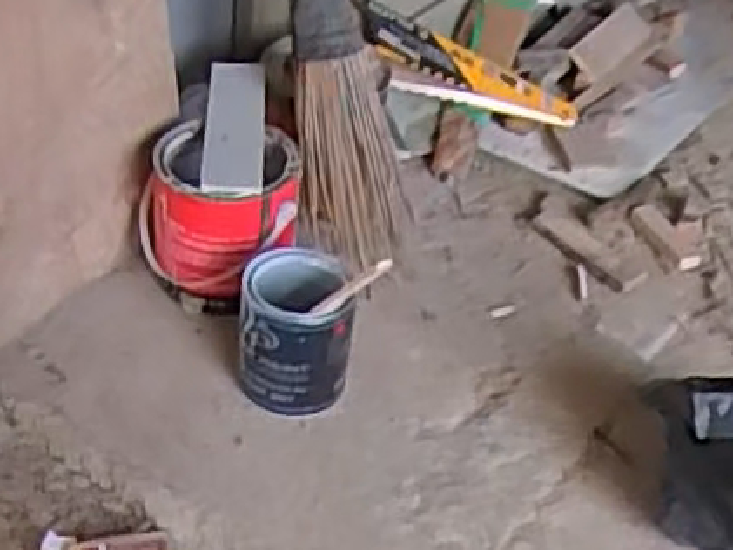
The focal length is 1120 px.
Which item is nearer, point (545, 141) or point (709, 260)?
point (709, 260)

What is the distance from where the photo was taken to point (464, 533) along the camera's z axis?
1012mm

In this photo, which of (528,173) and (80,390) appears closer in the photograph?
(80,390)

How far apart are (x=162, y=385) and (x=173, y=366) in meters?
0.029

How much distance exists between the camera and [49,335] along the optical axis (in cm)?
113.0

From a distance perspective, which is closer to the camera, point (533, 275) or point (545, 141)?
point (533, 275)

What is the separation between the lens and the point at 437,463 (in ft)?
3.482

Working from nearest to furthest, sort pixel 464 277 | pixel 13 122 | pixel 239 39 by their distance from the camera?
pixel 13 122
pixel 464 277
pixel 239 39

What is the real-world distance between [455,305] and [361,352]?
0.128 meters

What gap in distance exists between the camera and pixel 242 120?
1153 millimetres

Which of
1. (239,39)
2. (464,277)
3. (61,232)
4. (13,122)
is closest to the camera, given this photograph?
(13,122)

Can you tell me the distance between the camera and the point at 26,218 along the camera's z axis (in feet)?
3.541

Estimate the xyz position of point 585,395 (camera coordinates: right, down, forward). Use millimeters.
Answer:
(211, 117, 1144)

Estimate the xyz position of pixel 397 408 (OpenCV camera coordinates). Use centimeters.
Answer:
(2.9, 12.9, 112.2)

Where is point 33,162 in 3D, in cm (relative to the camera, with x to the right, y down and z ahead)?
(-32.2, -10.8, 106.0)

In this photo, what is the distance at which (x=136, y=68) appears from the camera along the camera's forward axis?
1148 mm

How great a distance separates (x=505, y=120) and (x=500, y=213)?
155 millimetres

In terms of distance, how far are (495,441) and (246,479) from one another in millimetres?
239

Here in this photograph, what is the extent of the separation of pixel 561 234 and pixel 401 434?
0.374m

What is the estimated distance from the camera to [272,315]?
1018 millimetres

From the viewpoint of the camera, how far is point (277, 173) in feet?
3.718

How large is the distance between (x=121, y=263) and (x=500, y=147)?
530mm

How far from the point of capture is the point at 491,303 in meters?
1.252
